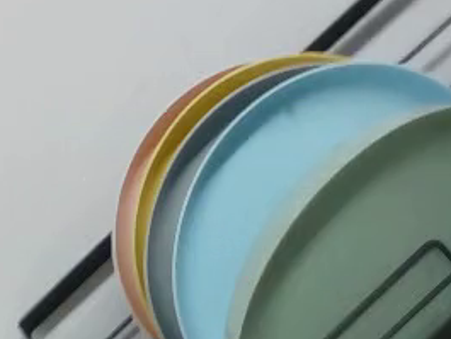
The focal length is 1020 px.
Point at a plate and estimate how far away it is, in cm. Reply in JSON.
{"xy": [283, 135], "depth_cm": 50.3}
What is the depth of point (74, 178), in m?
0.670
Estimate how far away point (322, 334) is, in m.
0.501
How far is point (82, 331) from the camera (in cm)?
70.7
